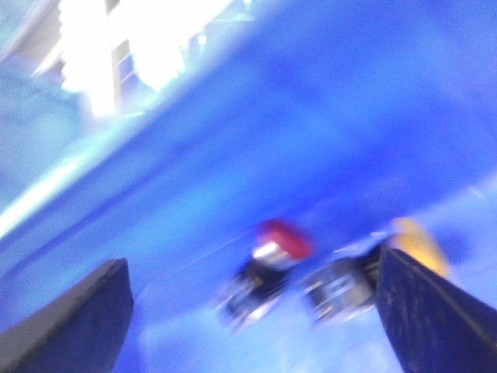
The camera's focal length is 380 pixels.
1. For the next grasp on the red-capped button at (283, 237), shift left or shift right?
Right.
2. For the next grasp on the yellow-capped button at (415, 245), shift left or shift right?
Right.
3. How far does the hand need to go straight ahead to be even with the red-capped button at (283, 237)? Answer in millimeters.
Approx. 141mm.
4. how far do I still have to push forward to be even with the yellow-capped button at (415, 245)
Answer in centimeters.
Approx. 10.8cm.
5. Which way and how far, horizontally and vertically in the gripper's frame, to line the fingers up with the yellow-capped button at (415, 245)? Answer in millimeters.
99mm to the right; 50mm down.
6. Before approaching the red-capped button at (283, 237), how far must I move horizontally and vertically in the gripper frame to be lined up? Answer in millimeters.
23mm to the right; 64mm down.
